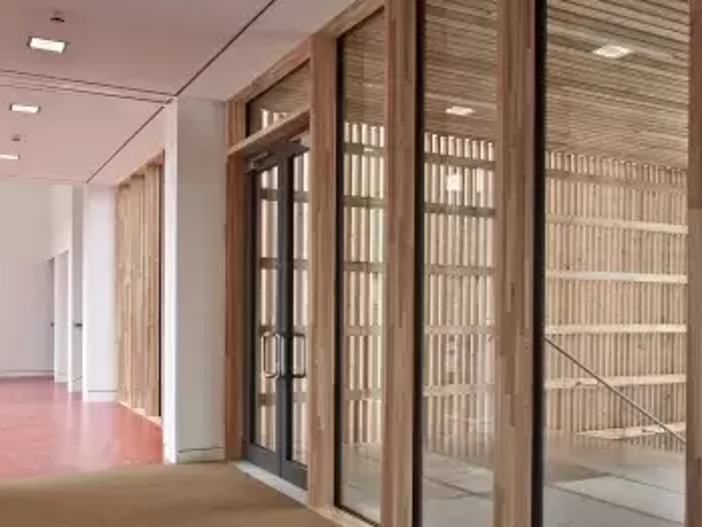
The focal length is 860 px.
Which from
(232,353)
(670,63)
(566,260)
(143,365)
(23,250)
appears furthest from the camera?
(23,250)

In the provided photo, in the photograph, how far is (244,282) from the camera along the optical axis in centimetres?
762

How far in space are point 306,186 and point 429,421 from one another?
229 centimetres

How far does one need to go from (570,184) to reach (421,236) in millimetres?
868

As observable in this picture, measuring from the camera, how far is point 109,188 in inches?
512

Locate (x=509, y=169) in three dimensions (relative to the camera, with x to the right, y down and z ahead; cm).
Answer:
(71, -41, 378)

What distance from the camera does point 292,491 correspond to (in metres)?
6.20

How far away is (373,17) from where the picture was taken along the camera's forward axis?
17.8 ft

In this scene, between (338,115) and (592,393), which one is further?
(338,115)

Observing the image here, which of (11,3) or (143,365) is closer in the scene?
(11,3)

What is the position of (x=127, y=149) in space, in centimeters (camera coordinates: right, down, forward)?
(-253, -129, 1013)

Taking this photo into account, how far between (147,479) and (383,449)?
270 centimetres

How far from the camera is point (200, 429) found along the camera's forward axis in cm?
746

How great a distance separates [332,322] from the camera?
550 cm

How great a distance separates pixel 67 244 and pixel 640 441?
13.1 metres

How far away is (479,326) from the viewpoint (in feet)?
13.9

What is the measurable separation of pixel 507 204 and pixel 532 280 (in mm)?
356

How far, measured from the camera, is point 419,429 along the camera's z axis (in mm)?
4648

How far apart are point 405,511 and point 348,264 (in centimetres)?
170

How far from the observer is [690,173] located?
284 centimetres

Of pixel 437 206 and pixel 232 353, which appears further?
pixel 232 353

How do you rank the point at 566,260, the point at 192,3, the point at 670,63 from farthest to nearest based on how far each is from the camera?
the point at 192,3 > the point at 566,260 > the point at 670,63

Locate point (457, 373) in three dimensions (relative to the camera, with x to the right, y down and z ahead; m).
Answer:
(0.56, 0.58, 4.46)
